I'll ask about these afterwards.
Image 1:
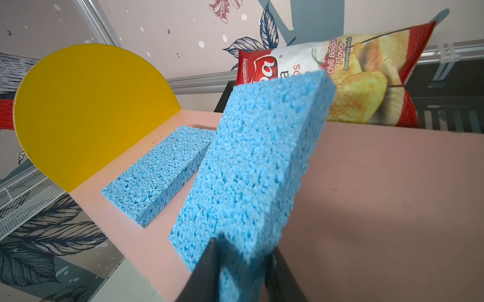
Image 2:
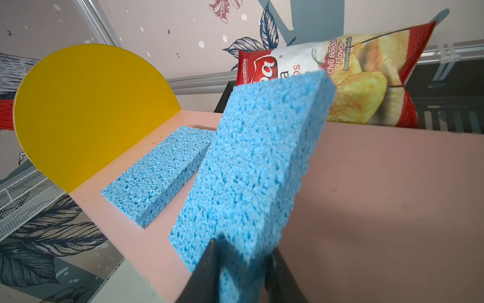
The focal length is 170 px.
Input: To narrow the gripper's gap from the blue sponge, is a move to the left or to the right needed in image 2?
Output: Left.
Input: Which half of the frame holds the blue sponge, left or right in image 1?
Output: Left.
